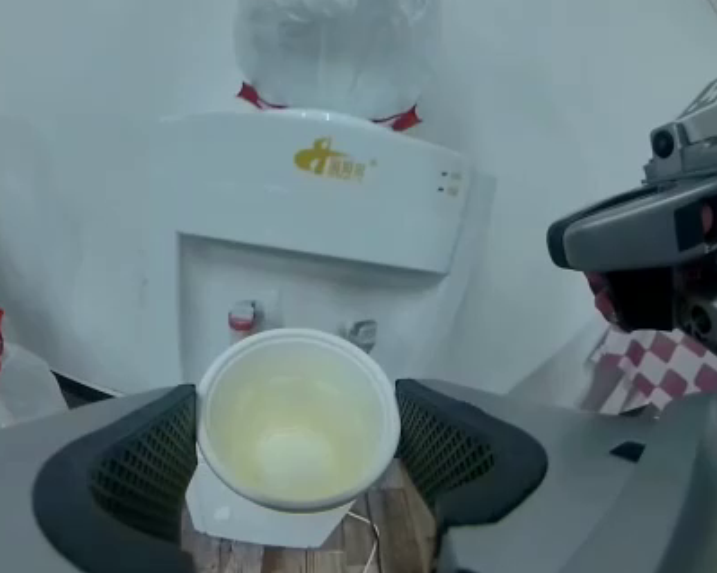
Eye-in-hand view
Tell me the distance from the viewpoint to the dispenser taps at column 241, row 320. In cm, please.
20.8 centimeters
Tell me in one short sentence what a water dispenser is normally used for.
It is used to dispense drinking water.
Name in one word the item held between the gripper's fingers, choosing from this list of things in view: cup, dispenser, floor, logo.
Cup
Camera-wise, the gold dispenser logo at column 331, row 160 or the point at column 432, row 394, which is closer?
the point at column 432, row 394
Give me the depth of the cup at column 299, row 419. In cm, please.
9.8 centimeters
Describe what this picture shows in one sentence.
A gripper holds a pale cup between its two dark-padded fingers in front of a white water dispenser.
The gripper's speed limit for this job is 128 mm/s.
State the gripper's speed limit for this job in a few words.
128 mm/s
